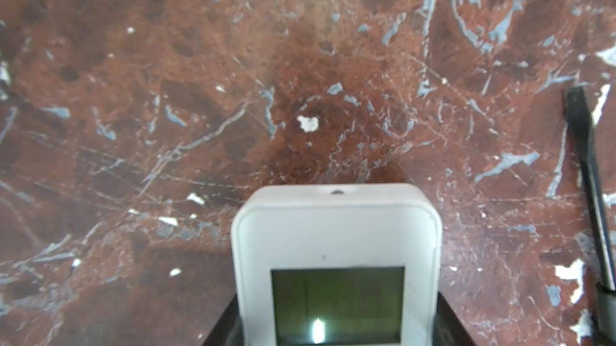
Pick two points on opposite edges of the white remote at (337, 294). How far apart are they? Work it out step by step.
Actual size ~ 5.3 cm
Opposite edges: (237, 294), (437, 294)
Size in the image = 437 - 237 = 200 px
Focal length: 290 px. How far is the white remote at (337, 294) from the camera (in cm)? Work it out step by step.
Depth = focal length * actual size / size in the image = 290 * 5.3 / 200 = 7.7 cm
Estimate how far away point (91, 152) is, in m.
0.09
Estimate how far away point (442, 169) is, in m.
0.10
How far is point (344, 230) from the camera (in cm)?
7.3
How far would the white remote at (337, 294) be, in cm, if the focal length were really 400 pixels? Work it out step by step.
Depth = focal length * actual size / size in the image = 400 * 5.3 / 200 = 10.6 cm
